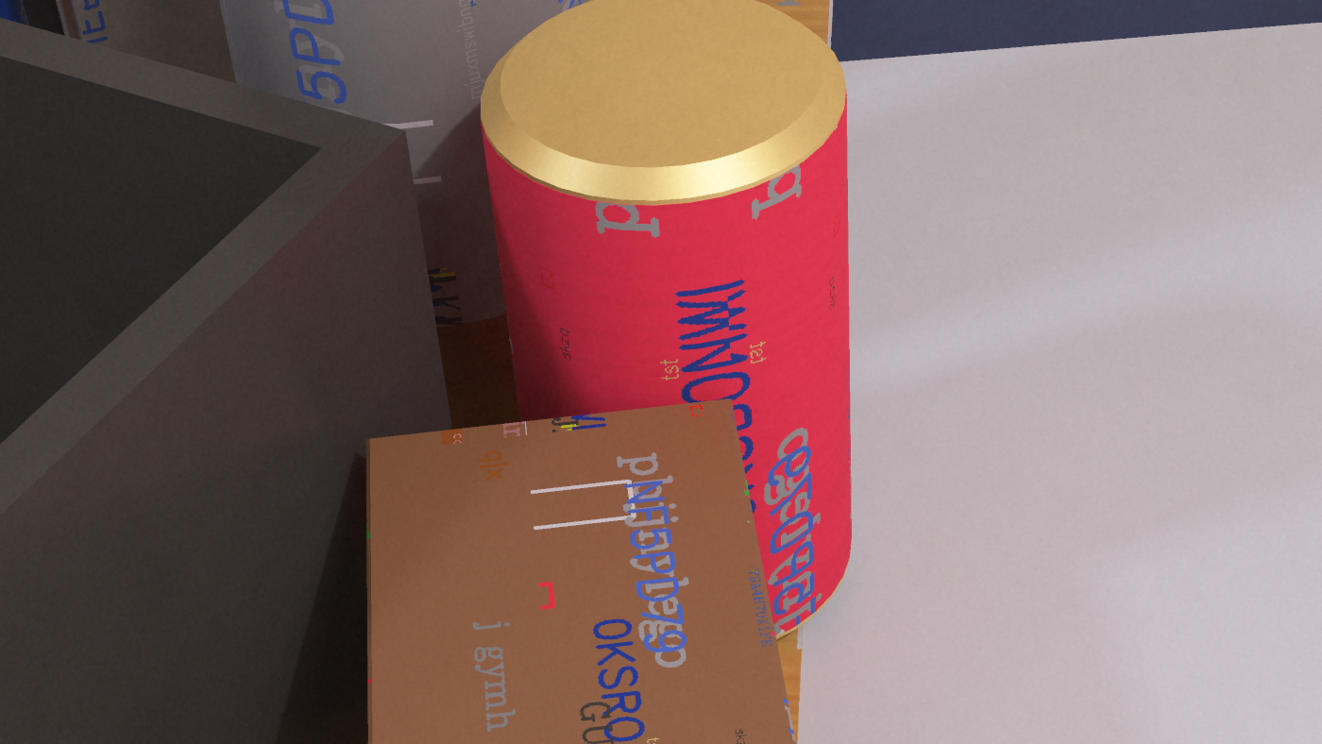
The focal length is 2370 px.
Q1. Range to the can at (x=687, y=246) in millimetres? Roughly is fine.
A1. 408 millimeters

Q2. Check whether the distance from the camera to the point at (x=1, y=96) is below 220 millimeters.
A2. nope

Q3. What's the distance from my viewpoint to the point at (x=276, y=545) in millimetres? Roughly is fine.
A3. 418 millimeters

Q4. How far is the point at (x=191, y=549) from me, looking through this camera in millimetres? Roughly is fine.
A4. 395 millimeters

